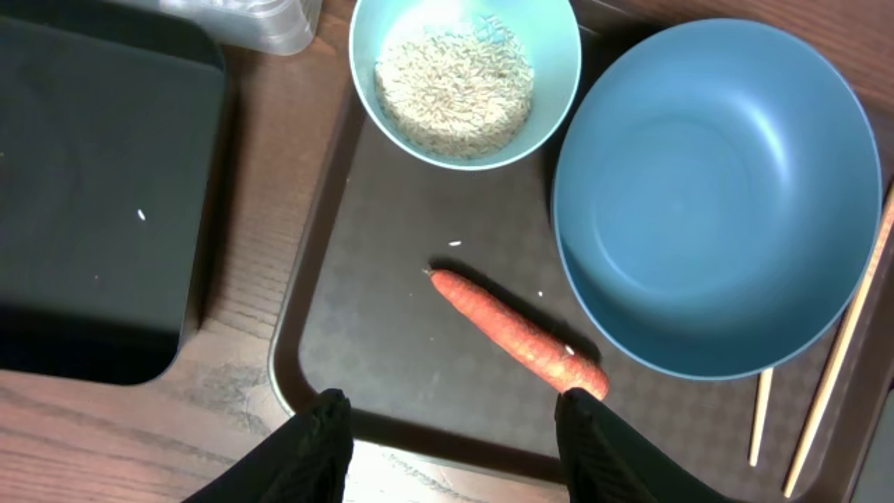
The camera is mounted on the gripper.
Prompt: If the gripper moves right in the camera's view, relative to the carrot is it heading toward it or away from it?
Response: toward it

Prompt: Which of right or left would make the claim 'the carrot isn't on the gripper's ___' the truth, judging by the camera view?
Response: left

